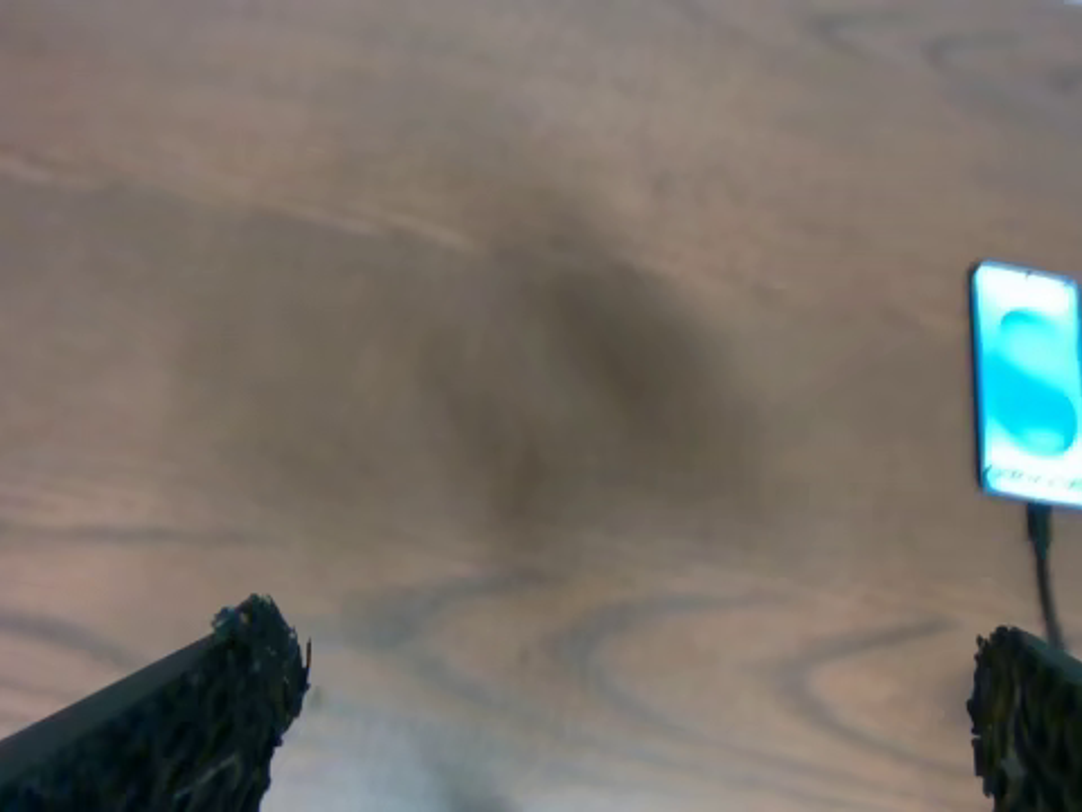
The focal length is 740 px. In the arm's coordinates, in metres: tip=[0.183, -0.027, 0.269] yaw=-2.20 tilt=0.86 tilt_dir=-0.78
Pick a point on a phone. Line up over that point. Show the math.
Phone: pixel (1040, 465)
Going straight down, the gripper lands at: (533, 695)
Offset right in the image ≈ 0.291 m
Offset up in the image ≈ 0.131 m
Image right, in the arm's axes = (cos(yaw), sin(yaw)) = (cos(-2.20), sin(-2.20)) = (-0.589, -0.808)
Image up, in the arm's axes = (-sin(yaw), cos(yaw)) = (0.808, -0.589)
Move = offset right · image right + offset up · image up = 0.291 · (-0.589, -0.808) + 0.131 · (0.808, -0.589) = (-0.066, -0.312) m
Goal = tip + move = (0.183, -0.027) + (-0.066, -0.312) = (0.117, -0.339) m
Length of the move = √((-0.066)² + (-0.312)²) = 0.319 m
Lined up before moving (within 0.02 m)? 0.319 ≥ 0.02, so no
